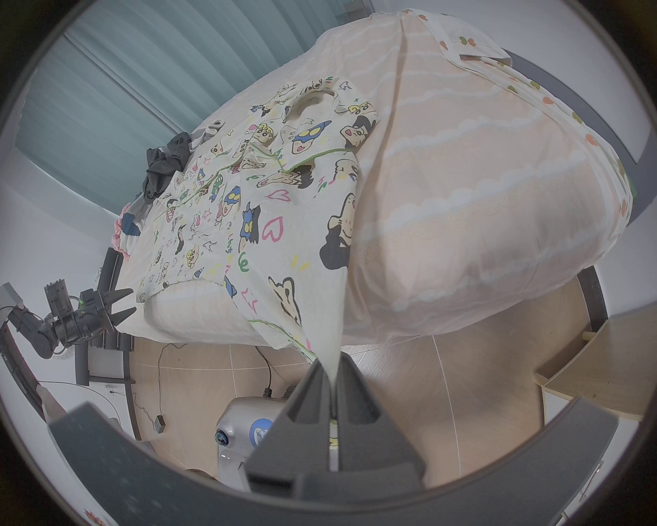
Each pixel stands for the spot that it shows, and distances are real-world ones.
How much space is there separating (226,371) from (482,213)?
0.977m

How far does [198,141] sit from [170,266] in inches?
25.66

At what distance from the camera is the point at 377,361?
485 mm

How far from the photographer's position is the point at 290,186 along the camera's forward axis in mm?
150

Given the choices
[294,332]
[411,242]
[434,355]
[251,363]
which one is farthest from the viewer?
[251,363]

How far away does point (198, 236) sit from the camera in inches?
9.86

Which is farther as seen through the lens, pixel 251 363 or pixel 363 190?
pixel 251 363

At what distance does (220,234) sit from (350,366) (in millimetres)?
230

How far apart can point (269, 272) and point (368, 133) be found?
0.180m

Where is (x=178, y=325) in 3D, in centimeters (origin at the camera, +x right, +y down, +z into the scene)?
(-27.8, 11.7, 25.9)

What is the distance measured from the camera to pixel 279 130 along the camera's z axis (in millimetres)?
239

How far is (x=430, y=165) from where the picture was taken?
5.50 inches

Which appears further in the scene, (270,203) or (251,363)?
(251,363)

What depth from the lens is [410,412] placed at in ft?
1.275

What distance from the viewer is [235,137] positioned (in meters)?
0.325

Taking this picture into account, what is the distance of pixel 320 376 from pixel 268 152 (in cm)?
26.3

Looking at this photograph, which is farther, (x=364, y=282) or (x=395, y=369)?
(x=395, y=369)

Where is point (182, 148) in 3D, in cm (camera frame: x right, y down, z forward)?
(-64.2, -50.9, 55.7)

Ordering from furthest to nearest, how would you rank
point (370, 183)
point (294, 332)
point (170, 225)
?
point (170, 225)
point (370, 183)
point (294, 332)

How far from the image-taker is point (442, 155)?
0.450ft

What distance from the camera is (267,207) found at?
0.125 meters

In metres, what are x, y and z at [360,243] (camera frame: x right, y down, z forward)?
(0.027, -0.016, 0.145)

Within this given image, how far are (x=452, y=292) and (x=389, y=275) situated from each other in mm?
57
